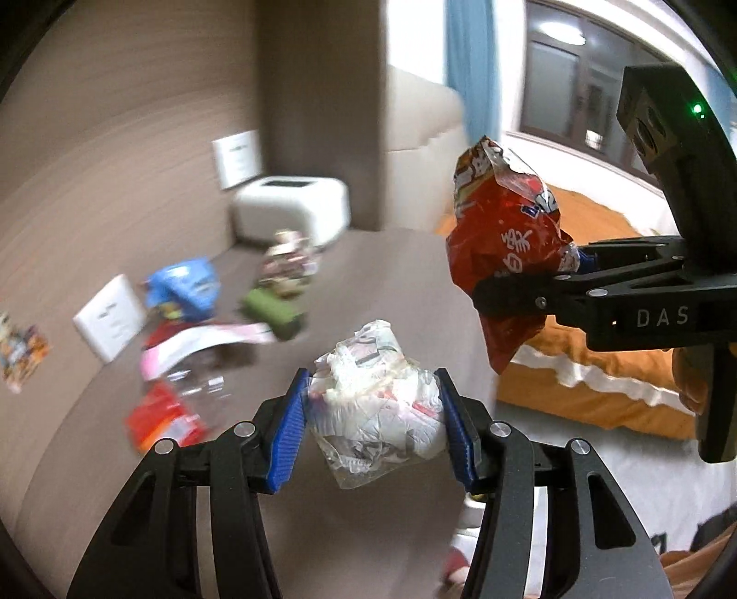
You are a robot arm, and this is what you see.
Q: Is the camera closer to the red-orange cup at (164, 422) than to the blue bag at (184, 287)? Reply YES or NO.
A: YES
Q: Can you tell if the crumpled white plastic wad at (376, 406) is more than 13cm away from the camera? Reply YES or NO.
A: NO
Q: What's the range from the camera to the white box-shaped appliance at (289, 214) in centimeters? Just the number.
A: 38
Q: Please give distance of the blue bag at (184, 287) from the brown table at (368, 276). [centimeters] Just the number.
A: 23
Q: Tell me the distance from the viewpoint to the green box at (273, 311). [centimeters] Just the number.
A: 29
